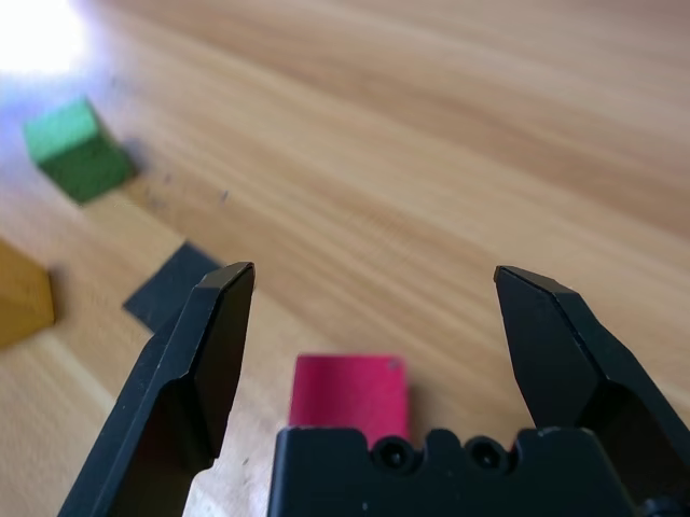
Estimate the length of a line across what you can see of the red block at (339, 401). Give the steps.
Physical size ≈ 4.0 cm
Edge pixels: (291, 401), (409, 401)
Size in pixels = 409 - 291 = 118 px
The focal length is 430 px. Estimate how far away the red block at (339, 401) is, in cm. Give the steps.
Depth = focal length · physical size / size in pixels = 430 · 4.0 / 118 = 14.6 cm
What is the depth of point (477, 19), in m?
0.314
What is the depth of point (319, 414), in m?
0.142
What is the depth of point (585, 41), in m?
0.285
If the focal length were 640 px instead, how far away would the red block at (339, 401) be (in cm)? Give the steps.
Depth = focal length · physical size / size in pixels = 640 · 4.0 / 118 = 21.7 cm
